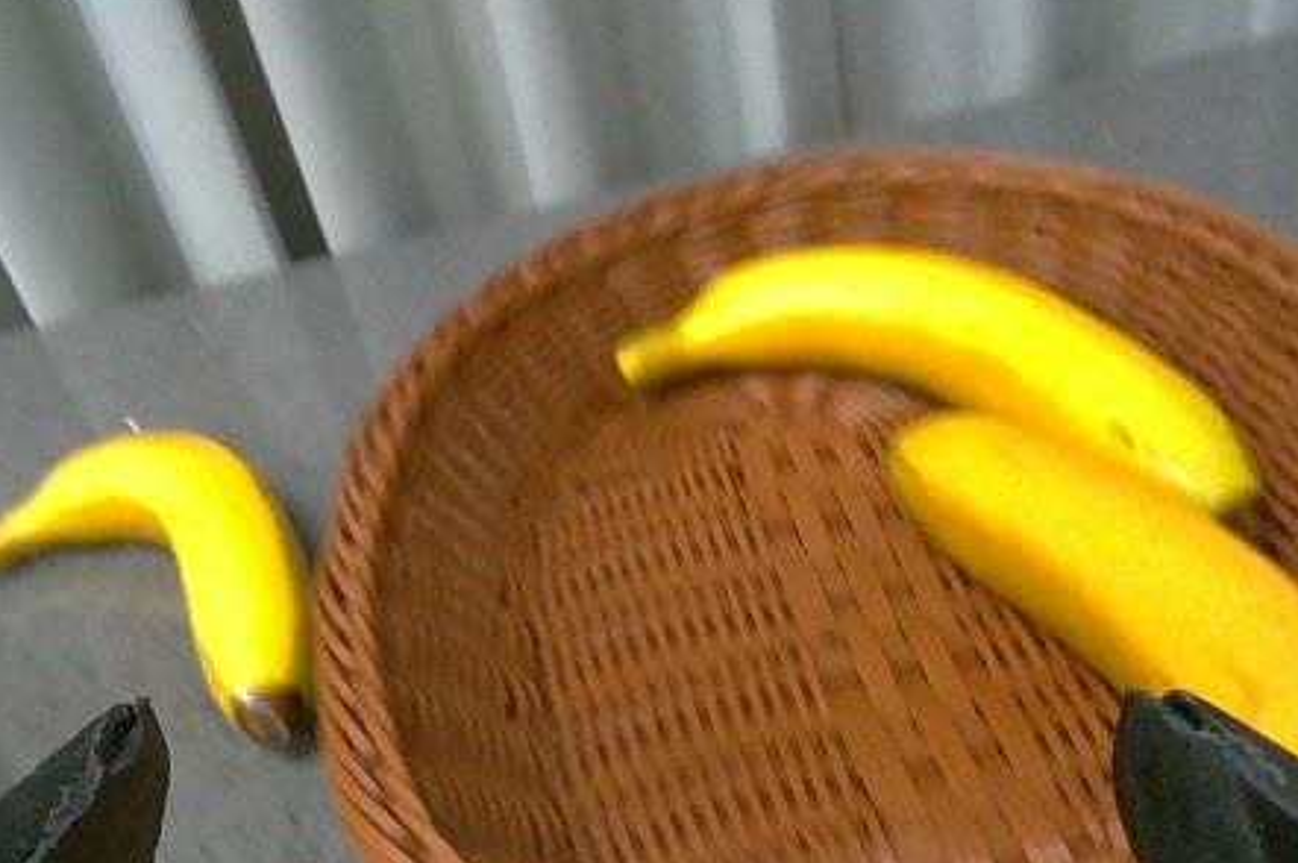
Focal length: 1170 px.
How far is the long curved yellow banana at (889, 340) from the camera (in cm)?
34.9
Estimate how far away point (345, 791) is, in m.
0.225
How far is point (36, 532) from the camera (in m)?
0.430
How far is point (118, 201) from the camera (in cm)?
65.7
